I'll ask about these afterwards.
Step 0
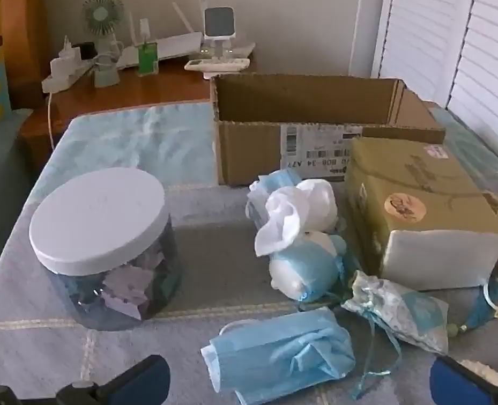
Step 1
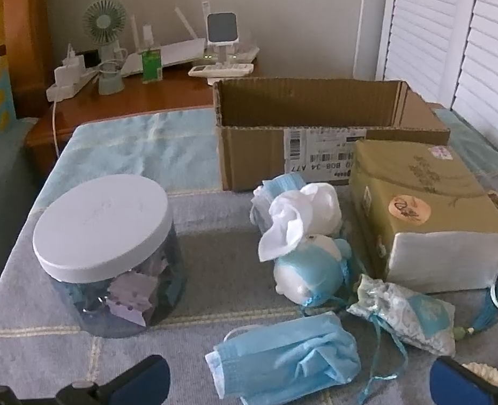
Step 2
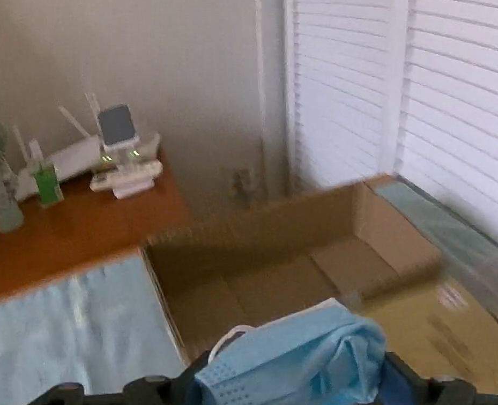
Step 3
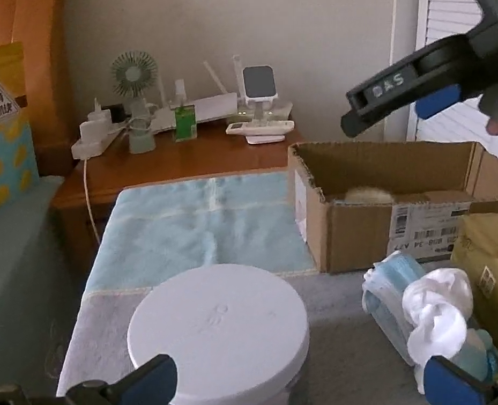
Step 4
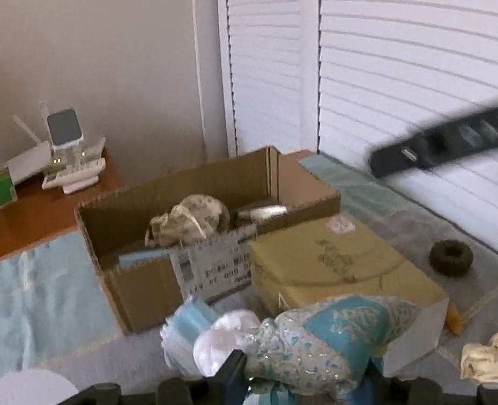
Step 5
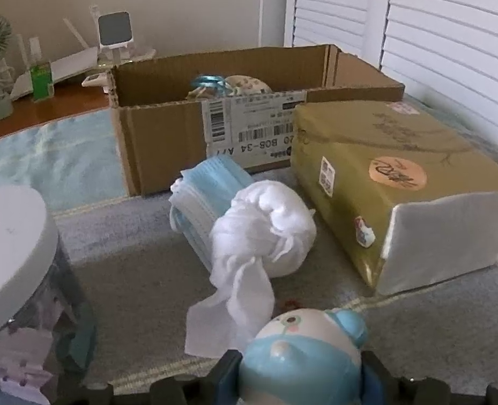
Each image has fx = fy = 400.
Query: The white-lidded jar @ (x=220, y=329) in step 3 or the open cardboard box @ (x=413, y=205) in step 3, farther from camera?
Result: open cardboard box
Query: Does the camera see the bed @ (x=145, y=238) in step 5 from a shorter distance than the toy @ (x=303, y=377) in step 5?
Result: No.
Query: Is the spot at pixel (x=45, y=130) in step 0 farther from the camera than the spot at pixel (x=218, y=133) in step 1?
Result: Yes.
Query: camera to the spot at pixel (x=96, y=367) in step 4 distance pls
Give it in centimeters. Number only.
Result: 28.8
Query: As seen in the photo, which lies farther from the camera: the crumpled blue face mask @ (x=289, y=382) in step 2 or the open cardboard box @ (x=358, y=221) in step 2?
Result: open cardboard box
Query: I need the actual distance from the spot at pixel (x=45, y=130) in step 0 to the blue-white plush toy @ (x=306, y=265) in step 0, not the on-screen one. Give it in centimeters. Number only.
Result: 63.5
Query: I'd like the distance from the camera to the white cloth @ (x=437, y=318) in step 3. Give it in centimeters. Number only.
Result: 19.9
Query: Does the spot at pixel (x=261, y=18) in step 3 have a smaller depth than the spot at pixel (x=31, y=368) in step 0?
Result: No.
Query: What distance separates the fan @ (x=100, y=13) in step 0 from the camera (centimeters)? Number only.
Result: 74.3
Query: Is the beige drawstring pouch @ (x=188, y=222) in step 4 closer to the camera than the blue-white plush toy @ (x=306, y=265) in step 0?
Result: No.
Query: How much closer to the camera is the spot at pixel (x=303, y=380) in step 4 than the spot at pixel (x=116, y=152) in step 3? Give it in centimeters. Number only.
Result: 70.4
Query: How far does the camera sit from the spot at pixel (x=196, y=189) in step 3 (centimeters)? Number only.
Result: 49.6
